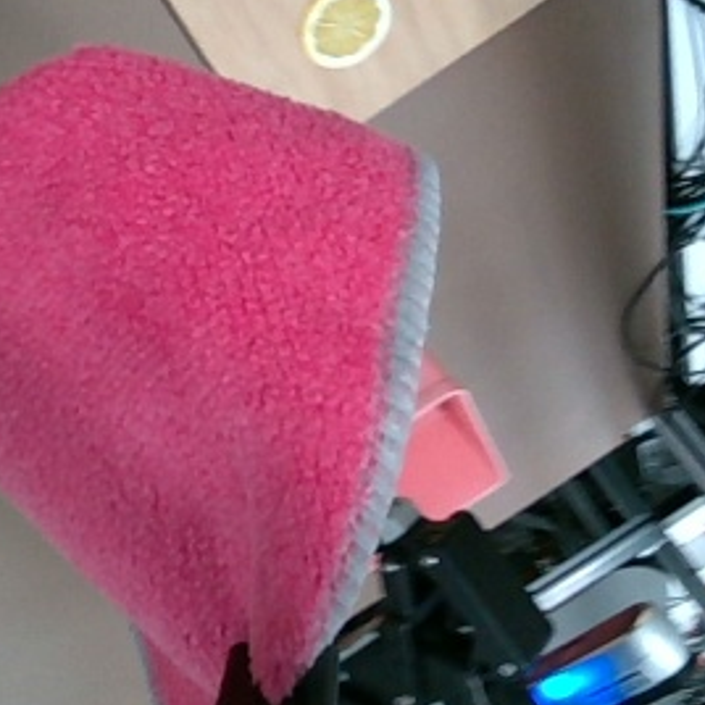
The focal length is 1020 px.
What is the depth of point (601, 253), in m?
0.936
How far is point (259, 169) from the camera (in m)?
0.196
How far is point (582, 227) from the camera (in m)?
0.888
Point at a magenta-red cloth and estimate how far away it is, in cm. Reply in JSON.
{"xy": [145, 274], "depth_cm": 18.9}
